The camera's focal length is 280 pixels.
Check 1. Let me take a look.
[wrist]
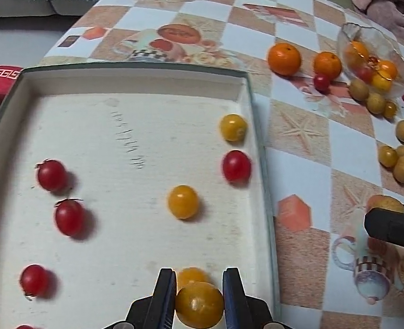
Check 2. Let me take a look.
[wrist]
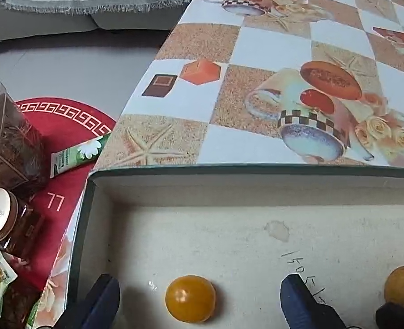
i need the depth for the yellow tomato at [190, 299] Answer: 4.1 in
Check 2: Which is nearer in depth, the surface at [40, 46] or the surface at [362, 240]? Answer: The surface at [362, 240]
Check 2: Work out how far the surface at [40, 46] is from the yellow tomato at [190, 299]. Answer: 65.7 in
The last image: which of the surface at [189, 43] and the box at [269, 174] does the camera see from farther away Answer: The surface at [189, 43]
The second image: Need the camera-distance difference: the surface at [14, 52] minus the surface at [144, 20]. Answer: 16.4 in
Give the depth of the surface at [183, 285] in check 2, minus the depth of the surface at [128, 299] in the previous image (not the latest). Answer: -1.8 in
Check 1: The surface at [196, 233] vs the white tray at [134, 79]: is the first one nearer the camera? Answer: Yes
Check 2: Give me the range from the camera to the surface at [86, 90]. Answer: 40.7 in
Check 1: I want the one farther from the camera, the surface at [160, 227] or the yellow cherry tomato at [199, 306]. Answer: The surface at [160, 227]
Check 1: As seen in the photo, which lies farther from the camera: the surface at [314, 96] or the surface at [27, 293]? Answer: The surface at [314, 96]
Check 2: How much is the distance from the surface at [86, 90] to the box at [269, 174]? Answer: 42.8 in
